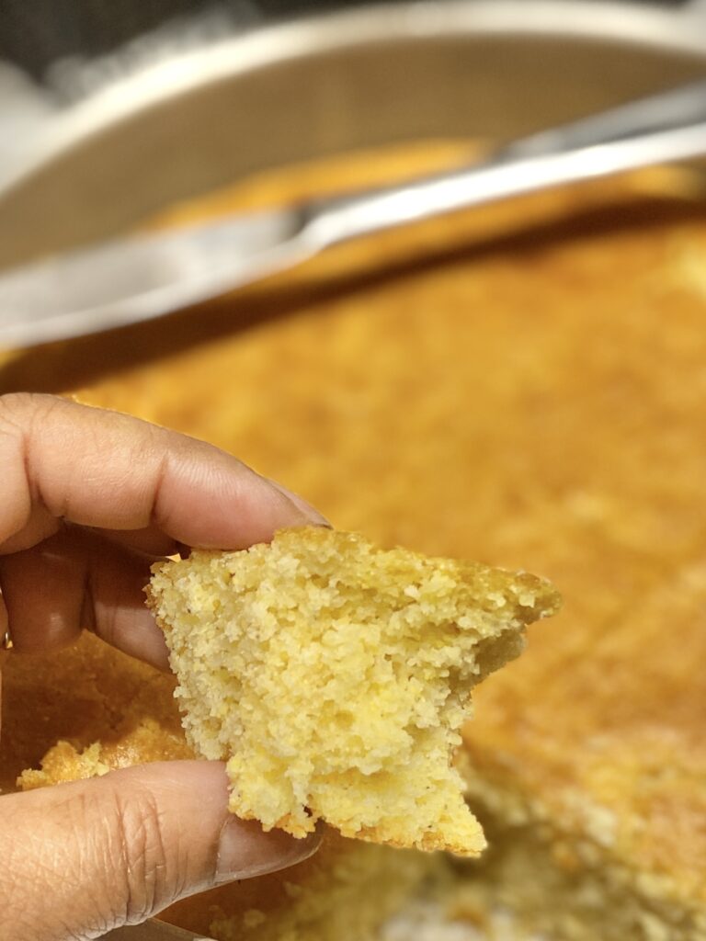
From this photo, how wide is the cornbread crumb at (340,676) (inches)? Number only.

1.9

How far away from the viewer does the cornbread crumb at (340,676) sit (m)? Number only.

0.216

